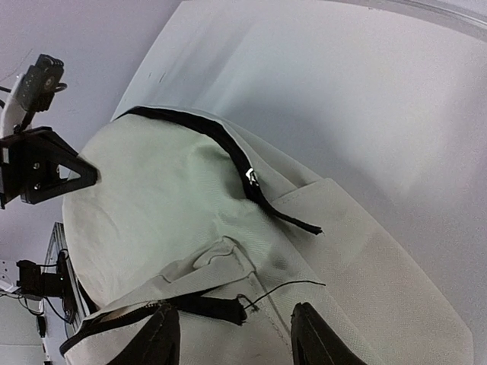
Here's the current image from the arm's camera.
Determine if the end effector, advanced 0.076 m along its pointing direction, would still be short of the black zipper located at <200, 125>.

Yes.

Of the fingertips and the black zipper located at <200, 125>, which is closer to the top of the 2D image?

The black zipper located at <200, 125>.

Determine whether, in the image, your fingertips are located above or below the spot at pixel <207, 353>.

Above.

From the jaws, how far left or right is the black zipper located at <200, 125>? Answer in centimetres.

2.8 left

